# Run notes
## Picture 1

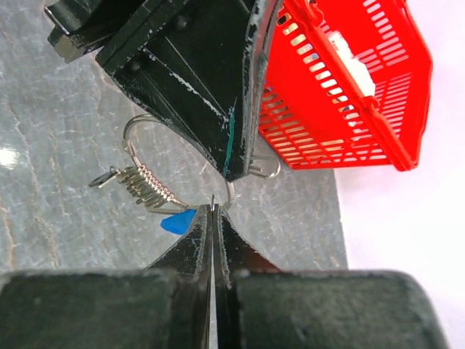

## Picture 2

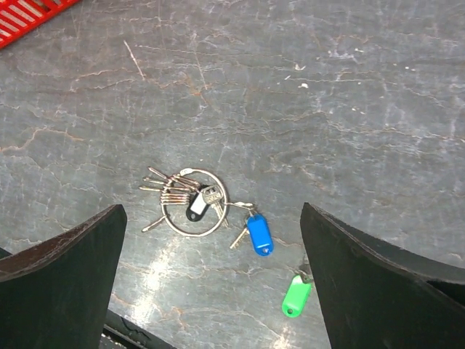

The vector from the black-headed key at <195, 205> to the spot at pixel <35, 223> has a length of 227 millimeters.
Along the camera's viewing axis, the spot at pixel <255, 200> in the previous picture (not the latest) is 601 millimeters out.
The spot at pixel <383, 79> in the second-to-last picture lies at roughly 702 millimeters from the camera.
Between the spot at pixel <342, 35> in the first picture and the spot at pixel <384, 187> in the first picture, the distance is 349 millimeters.
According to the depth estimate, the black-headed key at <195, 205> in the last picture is 382 millimeters from the camera.
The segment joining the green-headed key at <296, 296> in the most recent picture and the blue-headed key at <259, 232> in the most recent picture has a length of 80 millimeters.
